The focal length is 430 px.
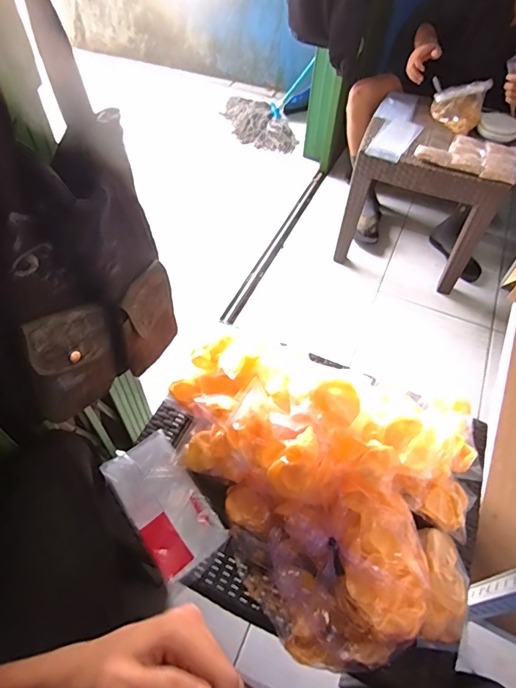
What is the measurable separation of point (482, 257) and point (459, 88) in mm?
608

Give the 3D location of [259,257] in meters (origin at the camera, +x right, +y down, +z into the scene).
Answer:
(0.007, -0.326, 1.643)

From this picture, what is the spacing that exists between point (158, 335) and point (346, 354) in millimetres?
784

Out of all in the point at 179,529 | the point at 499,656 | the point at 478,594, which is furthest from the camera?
the point at 499,656

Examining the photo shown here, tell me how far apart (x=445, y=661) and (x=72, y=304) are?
0.67 meters

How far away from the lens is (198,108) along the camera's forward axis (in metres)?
2.25

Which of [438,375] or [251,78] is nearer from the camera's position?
[438,375]

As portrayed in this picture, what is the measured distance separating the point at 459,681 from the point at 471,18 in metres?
1.92

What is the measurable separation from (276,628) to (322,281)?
1191 mm

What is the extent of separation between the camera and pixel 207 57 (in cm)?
233.1

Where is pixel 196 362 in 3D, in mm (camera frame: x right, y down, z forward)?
(-104, 31, 728)

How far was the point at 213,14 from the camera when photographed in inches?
85.87

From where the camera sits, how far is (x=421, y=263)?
164.1 cm

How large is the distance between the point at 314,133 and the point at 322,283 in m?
0.73

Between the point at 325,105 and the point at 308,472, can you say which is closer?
the point at 308,472

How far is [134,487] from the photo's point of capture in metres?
0.66

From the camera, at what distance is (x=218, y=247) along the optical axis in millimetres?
1668

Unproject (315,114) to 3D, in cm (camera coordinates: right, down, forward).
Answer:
(24.0, -95.7, 181.1)

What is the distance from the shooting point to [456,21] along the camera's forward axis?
1.57 metres

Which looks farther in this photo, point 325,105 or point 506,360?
point 325,105

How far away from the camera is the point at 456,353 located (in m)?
1.38

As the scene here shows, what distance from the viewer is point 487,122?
4.386 ft

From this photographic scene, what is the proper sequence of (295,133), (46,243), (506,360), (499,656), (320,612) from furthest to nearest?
(295,133) > (506,360) > (499,656) > (320,612) > (46,243)
